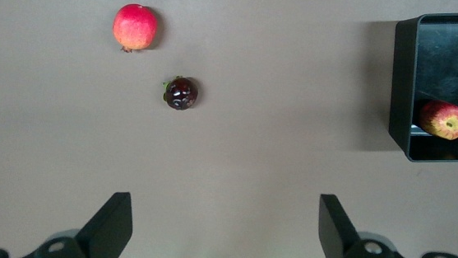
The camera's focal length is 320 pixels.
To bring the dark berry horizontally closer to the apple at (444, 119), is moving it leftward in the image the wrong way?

yes

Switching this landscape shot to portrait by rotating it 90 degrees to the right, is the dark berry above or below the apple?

above

